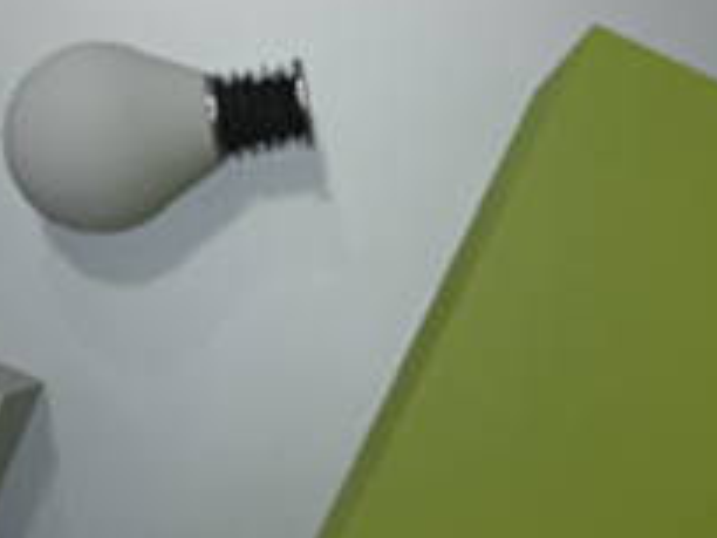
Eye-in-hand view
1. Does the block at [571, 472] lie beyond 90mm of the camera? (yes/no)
yes
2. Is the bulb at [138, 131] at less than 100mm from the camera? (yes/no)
no
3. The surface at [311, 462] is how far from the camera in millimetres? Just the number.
286
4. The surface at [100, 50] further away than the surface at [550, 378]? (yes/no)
yes
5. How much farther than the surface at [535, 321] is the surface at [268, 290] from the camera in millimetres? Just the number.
77
